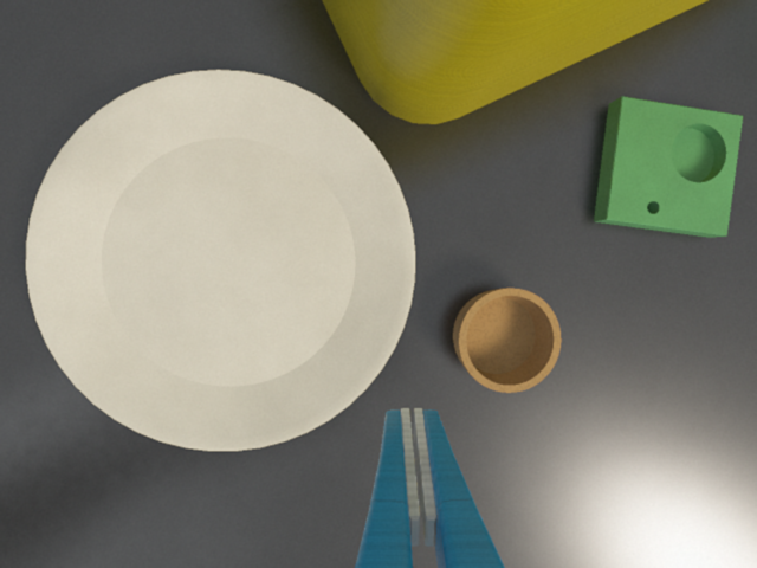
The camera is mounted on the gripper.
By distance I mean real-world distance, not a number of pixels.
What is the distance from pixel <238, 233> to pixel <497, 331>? 14.0 cm.
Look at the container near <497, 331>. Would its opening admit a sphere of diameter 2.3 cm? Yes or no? Yes.
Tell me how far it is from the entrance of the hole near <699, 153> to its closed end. 0.9 cm.
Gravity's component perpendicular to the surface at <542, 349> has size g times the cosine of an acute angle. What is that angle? 85°.
